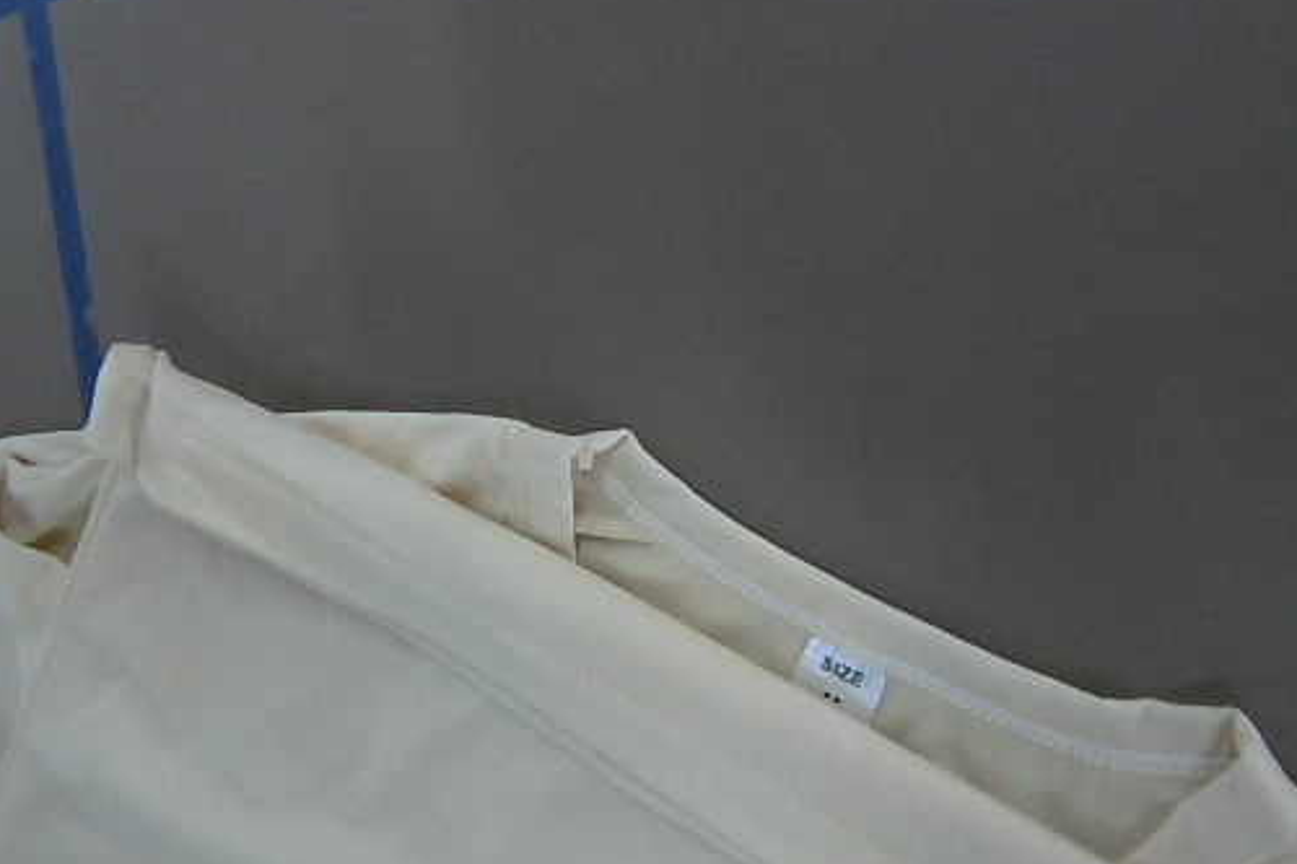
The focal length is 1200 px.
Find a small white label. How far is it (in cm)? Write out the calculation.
Position in the image: (833, 675)
Edge pixels: (800, 657), (877, 699)
Size in the image = √((877 − 800)² + (699 − 657)²) = 88 px
True size ≈ 2.0 cm
Distance = focal length × true size / size in the image = 1200 × 2.0 / 88 = 27.3 cm
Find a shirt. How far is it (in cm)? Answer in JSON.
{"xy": [333, 670], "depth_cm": 33.6}
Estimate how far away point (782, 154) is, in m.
0.293
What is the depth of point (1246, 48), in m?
0.259
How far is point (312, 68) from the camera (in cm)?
33.4
